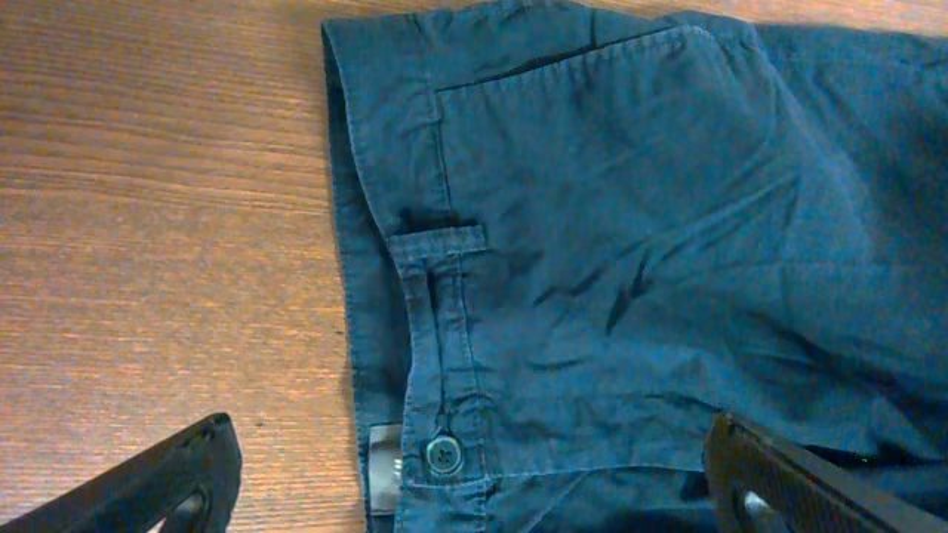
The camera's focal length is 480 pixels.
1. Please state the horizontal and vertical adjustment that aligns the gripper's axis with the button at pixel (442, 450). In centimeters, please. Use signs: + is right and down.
[-1.4, 9.1]
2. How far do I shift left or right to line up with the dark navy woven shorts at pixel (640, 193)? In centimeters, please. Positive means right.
8.3
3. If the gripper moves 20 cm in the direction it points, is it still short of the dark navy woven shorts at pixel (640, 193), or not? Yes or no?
no
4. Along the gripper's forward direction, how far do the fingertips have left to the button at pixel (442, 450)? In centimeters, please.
8.1
